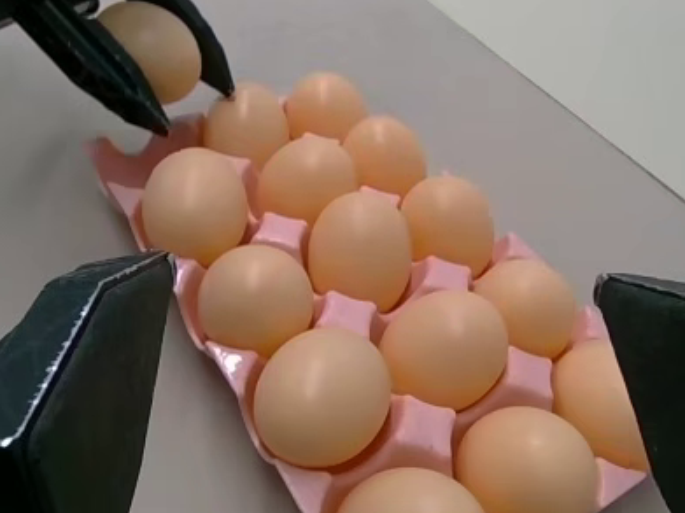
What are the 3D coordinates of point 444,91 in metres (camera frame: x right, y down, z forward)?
(0.064, -0.104, 0.434)

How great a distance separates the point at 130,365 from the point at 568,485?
0.156m

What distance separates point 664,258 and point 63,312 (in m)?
0.336

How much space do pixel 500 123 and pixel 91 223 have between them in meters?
0.244

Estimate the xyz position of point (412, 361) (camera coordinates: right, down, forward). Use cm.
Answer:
(2.3, 3.4, 22.6)

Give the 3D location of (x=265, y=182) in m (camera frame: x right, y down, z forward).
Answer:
(-0.031, -0.030, 0.280)

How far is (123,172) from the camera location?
0.298 meters

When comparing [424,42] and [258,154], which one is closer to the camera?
[258,154]

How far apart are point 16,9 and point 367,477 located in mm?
220

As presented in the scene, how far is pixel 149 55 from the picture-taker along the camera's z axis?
27.9 cm

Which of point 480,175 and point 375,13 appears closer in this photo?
point 480,175

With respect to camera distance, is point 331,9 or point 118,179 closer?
point 118,179

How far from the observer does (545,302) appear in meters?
0.245

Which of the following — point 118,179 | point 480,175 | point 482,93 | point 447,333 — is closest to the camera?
point 447,333

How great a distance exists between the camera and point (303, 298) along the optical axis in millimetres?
232

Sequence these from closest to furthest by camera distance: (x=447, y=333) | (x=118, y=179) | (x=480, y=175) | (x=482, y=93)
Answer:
(x=447, y=333), (x=118, y=179), (x=480, y=175), (x=482, y=93)

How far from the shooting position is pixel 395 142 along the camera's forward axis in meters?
0.301

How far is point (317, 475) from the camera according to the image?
197 mm

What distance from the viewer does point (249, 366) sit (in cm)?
21.8

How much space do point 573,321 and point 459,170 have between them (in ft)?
0.473

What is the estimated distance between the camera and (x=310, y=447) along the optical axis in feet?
0.639

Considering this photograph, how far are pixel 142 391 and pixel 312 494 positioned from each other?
0.388ft

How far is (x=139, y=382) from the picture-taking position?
0.087 m
